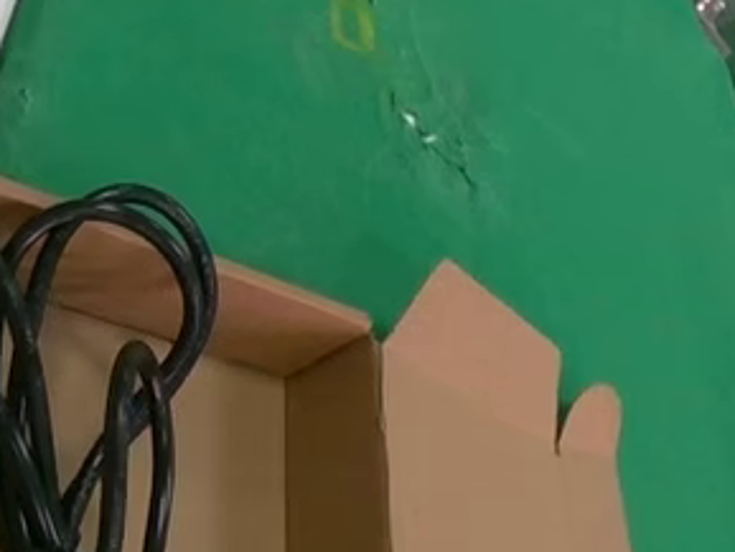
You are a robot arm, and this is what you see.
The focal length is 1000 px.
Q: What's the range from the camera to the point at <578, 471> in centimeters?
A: 53.0
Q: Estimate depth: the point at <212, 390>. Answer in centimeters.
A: 38.8
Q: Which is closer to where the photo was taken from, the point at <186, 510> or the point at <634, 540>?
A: point at <186, 510>
